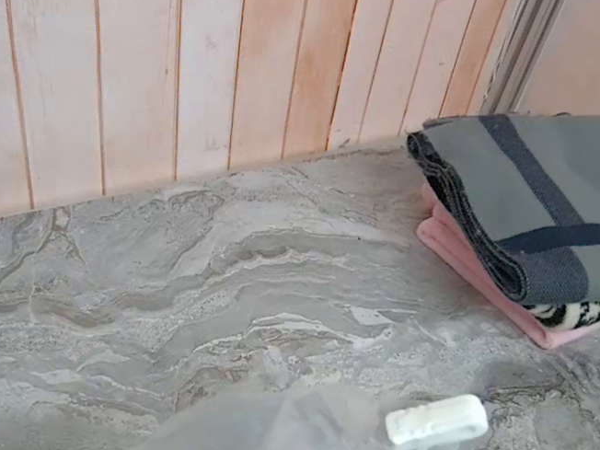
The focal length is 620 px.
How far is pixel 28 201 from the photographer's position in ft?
1.808

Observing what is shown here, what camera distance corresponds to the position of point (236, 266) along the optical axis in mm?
524

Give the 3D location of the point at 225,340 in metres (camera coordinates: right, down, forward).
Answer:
(-0.058, 0.085, 0.457)

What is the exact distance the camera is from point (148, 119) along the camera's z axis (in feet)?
1.919

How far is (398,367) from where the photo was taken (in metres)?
0.476

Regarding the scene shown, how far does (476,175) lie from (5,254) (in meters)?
0.387

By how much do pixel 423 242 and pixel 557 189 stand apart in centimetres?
12.7

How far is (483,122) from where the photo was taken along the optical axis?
579 mm

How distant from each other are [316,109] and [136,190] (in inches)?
8.46

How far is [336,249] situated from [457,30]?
1.119 feet

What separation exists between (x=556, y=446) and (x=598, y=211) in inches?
7.62

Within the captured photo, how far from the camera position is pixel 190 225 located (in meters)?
0.556

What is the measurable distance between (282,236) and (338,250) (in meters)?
0.053

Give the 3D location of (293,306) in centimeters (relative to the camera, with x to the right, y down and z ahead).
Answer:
(-0.7, 6.6, 50.0)

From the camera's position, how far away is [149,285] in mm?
486

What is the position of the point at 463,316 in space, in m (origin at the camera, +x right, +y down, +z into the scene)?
(0.141, 0.078, 0.539)

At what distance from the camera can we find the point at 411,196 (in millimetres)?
668

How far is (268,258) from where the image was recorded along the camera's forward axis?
0.541 m
